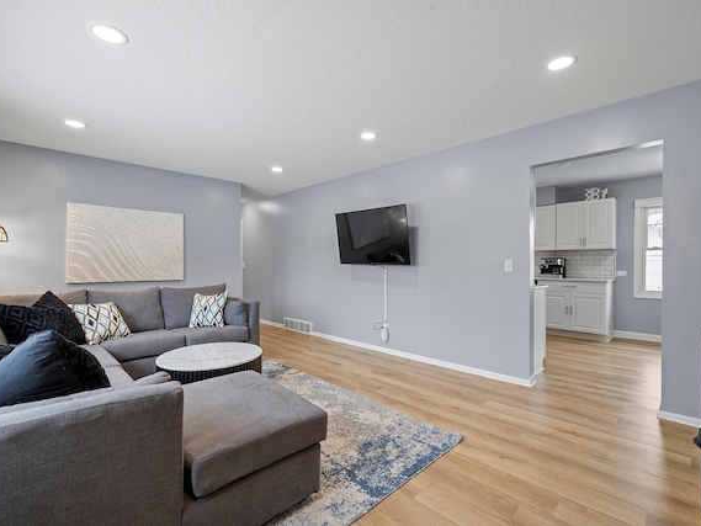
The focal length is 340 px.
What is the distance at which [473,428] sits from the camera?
242cm

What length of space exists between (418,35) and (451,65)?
39 cm

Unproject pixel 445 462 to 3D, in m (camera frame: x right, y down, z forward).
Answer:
(0.57, 1.19, 2.01)

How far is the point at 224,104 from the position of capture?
2.74 metres

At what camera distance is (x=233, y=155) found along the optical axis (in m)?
4.07

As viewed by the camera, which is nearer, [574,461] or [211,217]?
[574,461]

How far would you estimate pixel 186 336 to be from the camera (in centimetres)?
349

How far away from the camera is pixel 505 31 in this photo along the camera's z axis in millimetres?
1833

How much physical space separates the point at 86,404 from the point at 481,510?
5.69 ft

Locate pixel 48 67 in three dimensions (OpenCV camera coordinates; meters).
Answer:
(-1.94, -1.26, 2.24)

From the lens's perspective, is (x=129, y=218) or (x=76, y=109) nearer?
(x=76, y=109)

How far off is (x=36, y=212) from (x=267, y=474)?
4155 millimetres

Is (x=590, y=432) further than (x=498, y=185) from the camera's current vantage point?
No

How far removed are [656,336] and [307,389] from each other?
206 inches

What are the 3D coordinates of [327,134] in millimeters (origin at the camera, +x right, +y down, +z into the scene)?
(-229, -1284, 3400)

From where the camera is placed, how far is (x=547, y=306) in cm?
545

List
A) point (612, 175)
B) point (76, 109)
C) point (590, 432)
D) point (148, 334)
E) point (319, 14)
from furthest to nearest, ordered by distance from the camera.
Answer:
point (612, 175) → point (148, 334) → point (76, 109) → point (590, 432) → point (319, 14)

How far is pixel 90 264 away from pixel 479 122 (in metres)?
4.63

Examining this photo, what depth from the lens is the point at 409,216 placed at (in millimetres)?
4197

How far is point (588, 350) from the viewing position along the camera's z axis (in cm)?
449

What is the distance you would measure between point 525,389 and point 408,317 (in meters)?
1.52

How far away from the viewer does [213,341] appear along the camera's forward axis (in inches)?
143

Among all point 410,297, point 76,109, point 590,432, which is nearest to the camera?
point 590,432
